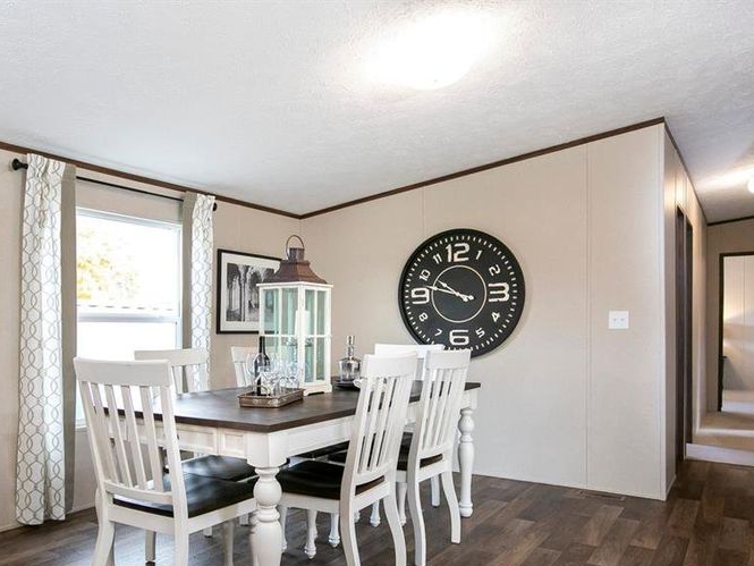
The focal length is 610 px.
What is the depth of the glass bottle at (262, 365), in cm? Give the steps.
Edges: (263, 335), (261, 395)
Physical size ≈ 26.4 cm
Size in the image = √((263 - 261)² + (395 - 335)²) = 60 px
Depth = focal length × physical size / size in the image = 610 × 26.4 / 60 = 268.4 cm
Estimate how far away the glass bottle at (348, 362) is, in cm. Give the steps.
Edges: (349, 335), (349, 383)
Physical size ≈ 25.6 cm
Size in the image = 383 - 335 = 48 px
Depth = focal length × physical size / size in the image = 610 × 25.6 / 48 = 325.3 cm
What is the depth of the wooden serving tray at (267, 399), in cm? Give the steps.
Edges: (238, 401), (304, 396)
Physical size ≈ 27.7 cm
Size in the image = √((304 - 238)² + (401 - 396)²) = 66 px
Depth = focal length × physical size / size in the image = 610 × 27.7 / 66 = 256.0 cm
